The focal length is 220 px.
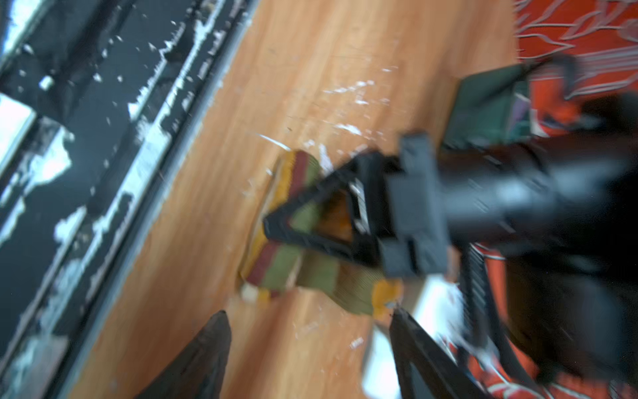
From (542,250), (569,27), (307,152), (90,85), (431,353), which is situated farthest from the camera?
(569,27)

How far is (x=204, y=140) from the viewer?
0.14 m

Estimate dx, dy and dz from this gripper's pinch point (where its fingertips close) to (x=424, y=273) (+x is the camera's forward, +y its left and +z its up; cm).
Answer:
(0.6, -5.2, 1.7)

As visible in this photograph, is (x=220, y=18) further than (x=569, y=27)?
No

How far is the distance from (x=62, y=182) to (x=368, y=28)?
25.3 cm

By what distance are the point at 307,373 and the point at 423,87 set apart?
0.37 m

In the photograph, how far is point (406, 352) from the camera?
81 millimetres

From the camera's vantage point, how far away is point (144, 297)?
5.26 inches

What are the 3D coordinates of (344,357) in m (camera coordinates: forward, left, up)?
(0.301, -0.045, -0.207)

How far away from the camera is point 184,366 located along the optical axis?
65mm

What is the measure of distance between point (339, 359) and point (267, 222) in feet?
0.80

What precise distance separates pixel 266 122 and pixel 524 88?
1.362 ft

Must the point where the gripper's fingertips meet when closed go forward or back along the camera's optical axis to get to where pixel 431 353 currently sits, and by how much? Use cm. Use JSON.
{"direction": "back", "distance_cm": 2.5}

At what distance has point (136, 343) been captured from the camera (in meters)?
0.14

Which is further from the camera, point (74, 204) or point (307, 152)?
point (307, 152)

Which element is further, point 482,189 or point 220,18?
point 220,18

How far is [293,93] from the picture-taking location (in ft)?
0.58

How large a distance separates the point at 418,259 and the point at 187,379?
0.308 feet

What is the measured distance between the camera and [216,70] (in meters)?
0.14

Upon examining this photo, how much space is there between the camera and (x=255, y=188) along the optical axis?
0.17 meters

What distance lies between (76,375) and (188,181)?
11.2cm

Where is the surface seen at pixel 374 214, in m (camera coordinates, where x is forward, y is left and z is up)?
(0.126, -0.035, -0.011)

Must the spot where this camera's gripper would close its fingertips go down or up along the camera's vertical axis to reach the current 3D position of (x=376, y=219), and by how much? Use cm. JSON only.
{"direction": "up", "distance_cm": 3.7}

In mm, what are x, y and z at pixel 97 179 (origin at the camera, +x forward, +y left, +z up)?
(114, 109, 7)

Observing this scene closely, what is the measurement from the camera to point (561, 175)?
0.11m

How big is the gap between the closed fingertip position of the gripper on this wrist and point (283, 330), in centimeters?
14.4

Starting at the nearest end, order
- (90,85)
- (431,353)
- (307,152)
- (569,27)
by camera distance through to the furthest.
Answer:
(431,353) → (90,85) → (307,152) → (569,27)
